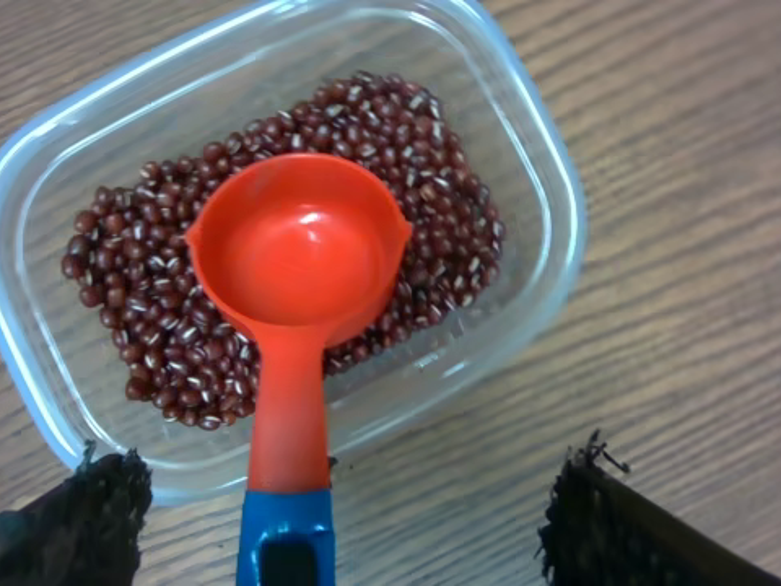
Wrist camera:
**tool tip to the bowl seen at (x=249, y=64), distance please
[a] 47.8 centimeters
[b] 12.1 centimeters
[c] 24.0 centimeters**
b

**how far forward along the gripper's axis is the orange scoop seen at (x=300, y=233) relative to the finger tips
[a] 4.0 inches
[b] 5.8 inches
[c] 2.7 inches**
a

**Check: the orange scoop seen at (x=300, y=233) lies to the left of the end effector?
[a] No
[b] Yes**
b

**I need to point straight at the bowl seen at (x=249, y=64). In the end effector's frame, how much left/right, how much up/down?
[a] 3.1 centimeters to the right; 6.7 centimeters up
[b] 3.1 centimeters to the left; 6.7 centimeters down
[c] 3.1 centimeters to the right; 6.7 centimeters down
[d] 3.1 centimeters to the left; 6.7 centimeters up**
d

